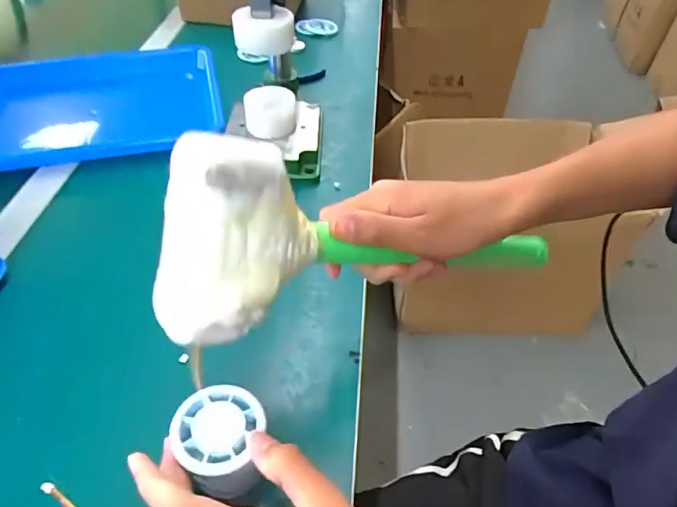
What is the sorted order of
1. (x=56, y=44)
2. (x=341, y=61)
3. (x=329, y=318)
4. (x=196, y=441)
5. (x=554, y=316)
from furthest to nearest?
(x=56, y=44)
(x=554, y=316)
(x=341, y=61)
(x=329, y=318)
(x=196, y=441)

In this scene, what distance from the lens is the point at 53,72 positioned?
2.191 ft

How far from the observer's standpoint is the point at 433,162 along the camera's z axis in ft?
4.258

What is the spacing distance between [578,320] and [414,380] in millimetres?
449

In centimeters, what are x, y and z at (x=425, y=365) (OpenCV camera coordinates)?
(23.5, 30.0, 129.0)

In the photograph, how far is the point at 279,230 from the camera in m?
0.258

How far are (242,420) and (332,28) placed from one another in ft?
2.438

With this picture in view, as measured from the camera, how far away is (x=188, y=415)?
0.304 m

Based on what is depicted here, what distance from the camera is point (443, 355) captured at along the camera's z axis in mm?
1289

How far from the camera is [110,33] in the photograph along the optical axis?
1557 mm

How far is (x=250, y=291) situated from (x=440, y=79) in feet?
5.509

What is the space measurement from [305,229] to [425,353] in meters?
1.078

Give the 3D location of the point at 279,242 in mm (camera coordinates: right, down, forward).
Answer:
(-32, -6, 260)

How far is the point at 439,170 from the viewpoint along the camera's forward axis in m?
1.321

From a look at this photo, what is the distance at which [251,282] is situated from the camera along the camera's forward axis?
10.24 inches

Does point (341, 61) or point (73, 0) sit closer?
point (341, 61)

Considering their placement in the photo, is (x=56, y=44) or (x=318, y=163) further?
(x=56, y=44)

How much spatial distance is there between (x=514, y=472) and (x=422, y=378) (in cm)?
85.8

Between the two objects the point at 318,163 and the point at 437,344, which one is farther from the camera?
the point at 437,344

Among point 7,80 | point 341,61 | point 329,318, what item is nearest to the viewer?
point 329,318

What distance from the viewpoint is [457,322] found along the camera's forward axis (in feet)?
4.196

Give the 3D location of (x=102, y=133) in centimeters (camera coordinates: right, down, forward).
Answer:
(-35.4, -18.0, 72.0)

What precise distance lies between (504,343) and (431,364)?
199 millimetres
